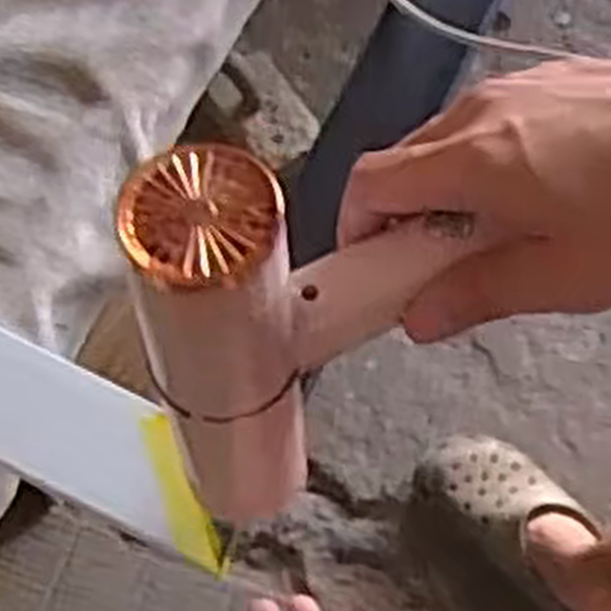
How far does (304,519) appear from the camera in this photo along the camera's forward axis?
133.4 centimetres

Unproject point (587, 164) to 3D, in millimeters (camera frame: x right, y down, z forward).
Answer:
(85, -43, 363)

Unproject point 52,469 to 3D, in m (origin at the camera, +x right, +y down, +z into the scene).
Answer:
(-0.110, 0.071, 0.535)

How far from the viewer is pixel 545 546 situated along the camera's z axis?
1.25 m

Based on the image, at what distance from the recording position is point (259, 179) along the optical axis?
1.162 ft

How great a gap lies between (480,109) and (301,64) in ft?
3.79

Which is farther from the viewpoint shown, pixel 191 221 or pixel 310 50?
pixel 310 50

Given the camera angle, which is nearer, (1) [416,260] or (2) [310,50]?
(1) [416,260]

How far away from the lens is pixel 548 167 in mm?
365

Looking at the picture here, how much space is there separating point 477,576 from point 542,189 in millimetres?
1023

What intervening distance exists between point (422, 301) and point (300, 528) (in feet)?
3.12

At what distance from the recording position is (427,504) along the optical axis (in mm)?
1345

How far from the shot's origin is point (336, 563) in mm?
1324

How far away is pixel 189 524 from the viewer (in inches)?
20.75

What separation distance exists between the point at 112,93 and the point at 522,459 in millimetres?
816

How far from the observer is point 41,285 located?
58.3 centimetres

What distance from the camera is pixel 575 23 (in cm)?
152.5

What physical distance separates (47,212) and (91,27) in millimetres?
101

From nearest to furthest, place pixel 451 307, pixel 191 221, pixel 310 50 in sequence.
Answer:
pixel 191 221
pixel 451 307
pixel 310 50

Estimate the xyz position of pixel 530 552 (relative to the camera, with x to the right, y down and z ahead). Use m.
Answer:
(0.222, 0.242, 1.235)

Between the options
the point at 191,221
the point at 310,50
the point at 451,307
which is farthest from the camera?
the point at 310,50
